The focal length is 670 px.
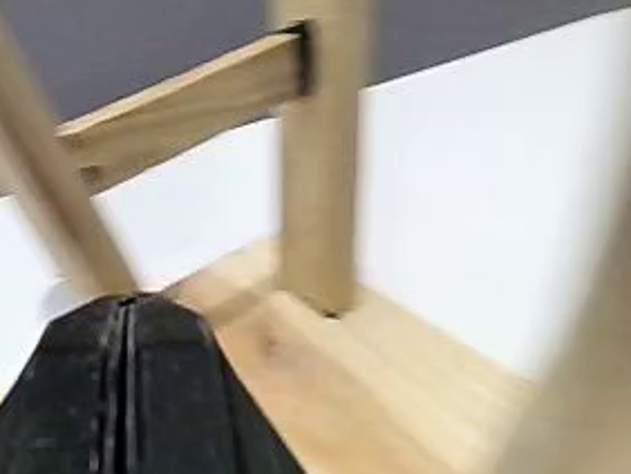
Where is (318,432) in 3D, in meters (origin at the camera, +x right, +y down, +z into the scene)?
(0.001, 0.075, 0.259)

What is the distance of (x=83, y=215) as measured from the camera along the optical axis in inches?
8.17

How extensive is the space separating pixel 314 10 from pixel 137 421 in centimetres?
20.2

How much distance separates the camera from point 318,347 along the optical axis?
0.30m

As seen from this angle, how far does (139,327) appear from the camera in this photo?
81 millimetres

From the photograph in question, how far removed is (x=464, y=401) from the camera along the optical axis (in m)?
0.28

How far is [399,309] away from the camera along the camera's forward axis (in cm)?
31.9

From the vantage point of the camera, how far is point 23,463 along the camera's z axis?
0.193ft

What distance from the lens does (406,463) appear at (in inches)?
9.89

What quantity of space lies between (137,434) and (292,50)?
0.20m

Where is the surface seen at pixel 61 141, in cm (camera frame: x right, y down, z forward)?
(-7.7, -3.0, 19.9)

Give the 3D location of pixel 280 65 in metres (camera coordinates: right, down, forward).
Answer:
(-0.013, -0.059, 0.243)

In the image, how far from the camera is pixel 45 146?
192mm

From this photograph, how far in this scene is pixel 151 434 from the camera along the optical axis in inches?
2.53
